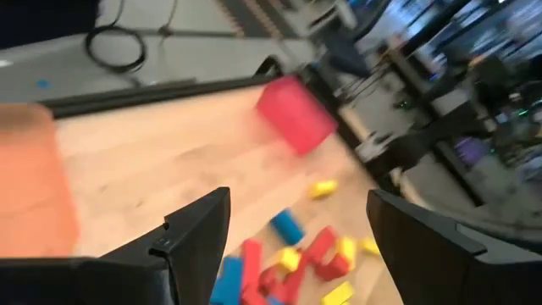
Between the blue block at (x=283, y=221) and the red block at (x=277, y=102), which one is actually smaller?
blue block

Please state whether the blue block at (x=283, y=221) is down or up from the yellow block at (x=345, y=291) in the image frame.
up

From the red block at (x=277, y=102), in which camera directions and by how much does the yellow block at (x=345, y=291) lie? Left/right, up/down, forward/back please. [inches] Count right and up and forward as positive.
(4.8, -14.6, -5.0)

